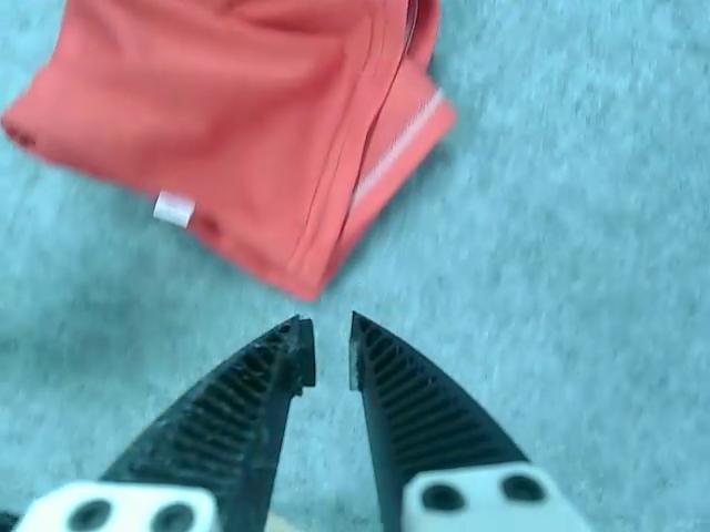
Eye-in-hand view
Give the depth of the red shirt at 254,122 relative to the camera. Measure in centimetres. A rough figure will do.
24
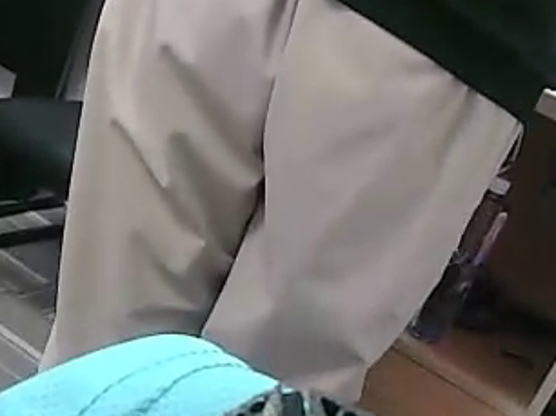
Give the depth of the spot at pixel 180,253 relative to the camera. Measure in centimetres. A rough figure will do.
54
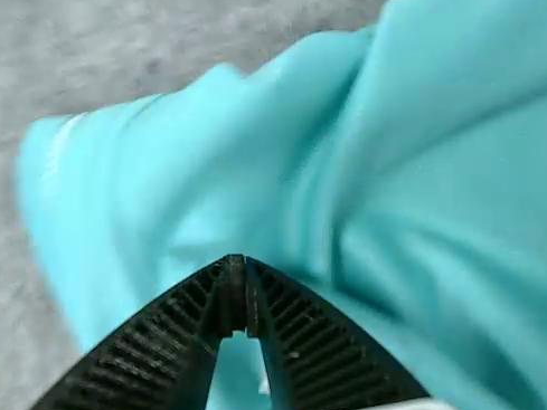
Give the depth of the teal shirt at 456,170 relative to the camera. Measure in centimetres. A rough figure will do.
13
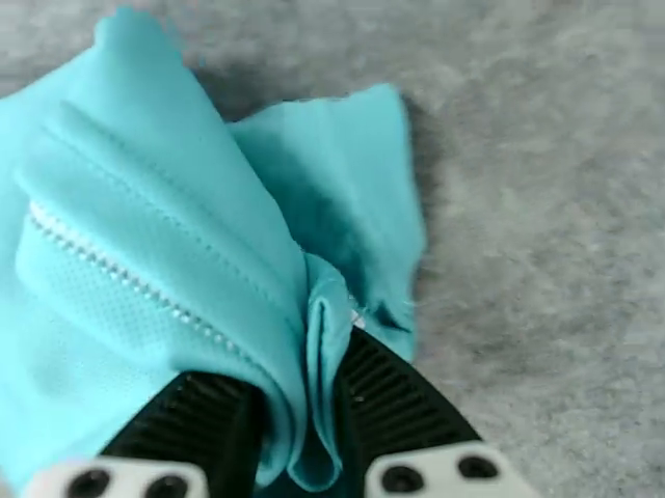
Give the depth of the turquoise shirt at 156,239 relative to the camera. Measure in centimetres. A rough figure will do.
10
